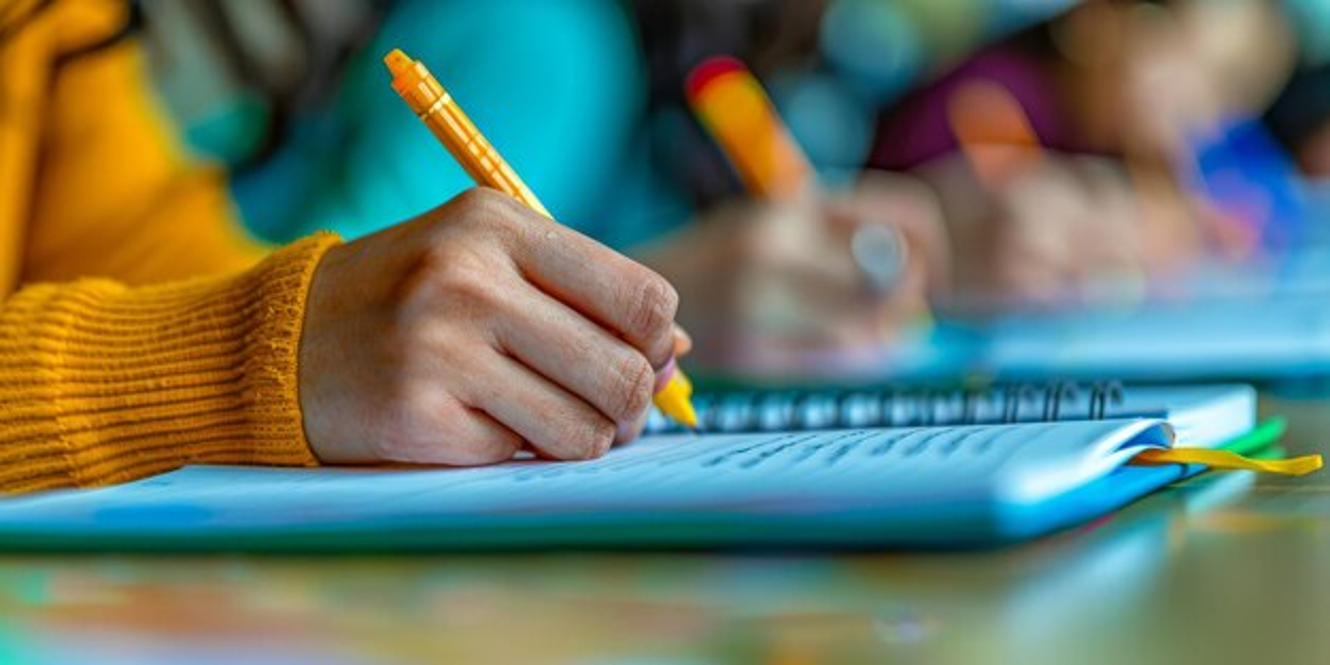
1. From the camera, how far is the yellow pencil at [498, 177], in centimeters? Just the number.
65.7
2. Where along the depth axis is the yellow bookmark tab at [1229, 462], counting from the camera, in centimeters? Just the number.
54.8
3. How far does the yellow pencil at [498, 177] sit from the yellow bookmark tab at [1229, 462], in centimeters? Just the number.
21.8
